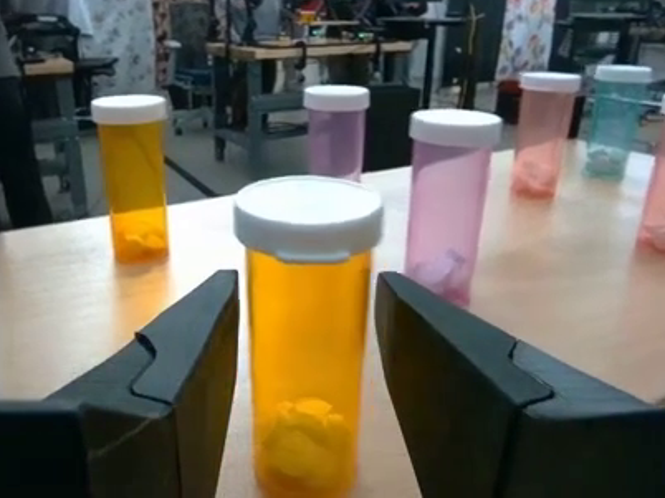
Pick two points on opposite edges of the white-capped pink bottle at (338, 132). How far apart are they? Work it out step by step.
True size ≈ 2.3 cm
Opposite edges: (308, 132), (364, 132)
Apparent size = 364 - 308 = 56 px
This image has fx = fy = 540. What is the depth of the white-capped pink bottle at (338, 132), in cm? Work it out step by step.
Distance = focal length * true size / apparent size = 540 * 2.3 / 56 = 22.2 cm
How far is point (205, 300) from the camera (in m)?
0.09
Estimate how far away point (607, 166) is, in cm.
31.1
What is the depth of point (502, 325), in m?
0.16
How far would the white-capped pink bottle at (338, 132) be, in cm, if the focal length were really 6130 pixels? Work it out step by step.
Distance = focal length * true size / apparent size = 6130 * 2.3 / 56 = 251.8 cm
